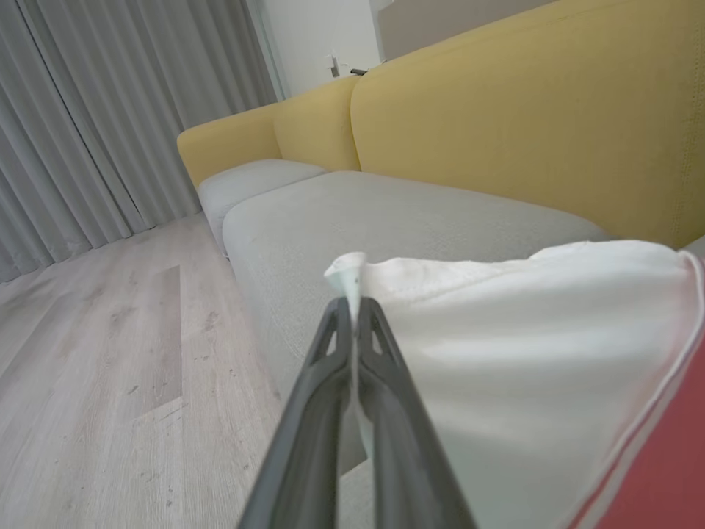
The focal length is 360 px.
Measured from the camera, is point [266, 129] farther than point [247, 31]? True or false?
False
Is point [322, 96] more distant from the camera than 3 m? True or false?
False
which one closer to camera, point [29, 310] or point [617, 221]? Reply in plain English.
Between point [29, 310] and point [617, 221], the lens is nearest to point [617, 221].
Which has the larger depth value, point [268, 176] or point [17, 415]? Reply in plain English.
Of point [268, 176] and point [17, 415], the camera is farther from point [268, 176].
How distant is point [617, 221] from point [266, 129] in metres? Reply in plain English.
Point [617, 221] lies at a distance from point [266, 129] of about 2.25 m.
